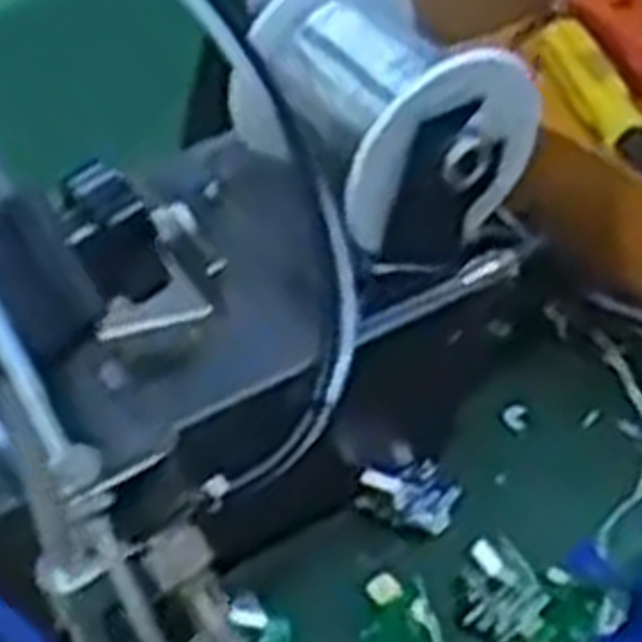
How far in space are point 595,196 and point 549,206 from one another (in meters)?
0.02

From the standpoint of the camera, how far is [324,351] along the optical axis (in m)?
0.45

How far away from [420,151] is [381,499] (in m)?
0.11

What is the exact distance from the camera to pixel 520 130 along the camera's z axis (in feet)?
1.55

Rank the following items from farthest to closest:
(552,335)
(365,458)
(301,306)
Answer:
(552,335) → (365,458) → (301,306)

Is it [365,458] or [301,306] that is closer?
[301,306]

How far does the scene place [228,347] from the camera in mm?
453

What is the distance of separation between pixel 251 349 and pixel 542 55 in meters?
0.27

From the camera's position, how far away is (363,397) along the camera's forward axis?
1.699 ft

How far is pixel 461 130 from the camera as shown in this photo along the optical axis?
0.46m

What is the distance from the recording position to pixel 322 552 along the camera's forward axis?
0.50 metres

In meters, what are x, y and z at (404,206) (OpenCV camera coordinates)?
(0.022, -0.031, 0.457)

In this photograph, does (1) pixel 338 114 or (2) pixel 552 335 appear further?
(2) pixel 552 335

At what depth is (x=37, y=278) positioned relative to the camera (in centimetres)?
31.7

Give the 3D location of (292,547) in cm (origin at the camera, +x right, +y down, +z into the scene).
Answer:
(-0.9, 7.0, 50.2)

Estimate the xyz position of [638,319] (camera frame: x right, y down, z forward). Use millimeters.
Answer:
(102, 0, 545)

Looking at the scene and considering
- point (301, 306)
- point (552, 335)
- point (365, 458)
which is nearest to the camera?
point (301, 306)

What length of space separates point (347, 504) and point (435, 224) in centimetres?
9.6

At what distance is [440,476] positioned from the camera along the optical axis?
51.2 cm

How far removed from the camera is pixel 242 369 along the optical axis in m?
0.45

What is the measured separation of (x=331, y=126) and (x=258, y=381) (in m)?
0.08

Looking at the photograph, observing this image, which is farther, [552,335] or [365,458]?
[552,335]

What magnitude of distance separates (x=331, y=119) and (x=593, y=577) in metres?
0.15
